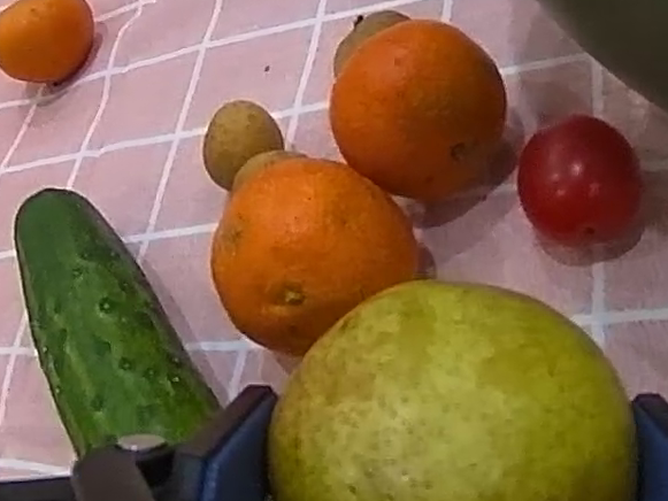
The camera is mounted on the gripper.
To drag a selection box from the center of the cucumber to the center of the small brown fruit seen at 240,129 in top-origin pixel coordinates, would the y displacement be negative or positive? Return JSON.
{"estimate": "negative"}
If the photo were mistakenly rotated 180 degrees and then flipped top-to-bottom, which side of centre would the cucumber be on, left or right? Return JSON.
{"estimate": "right"}
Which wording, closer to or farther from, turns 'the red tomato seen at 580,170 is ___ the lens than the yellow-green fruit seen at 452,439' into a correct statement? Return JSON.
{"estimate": "farther from"}
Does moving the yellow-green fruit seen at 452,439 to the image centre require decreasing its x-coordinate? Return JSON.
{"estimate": "yes"}
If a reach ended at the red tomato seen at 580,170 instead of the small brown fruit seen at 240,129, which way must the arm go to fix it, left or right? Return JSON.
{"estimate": "left"}
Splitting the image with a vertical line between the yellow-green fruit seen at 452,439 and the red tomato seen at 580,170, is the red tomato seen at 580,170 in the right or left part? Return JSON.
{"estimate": "right"}
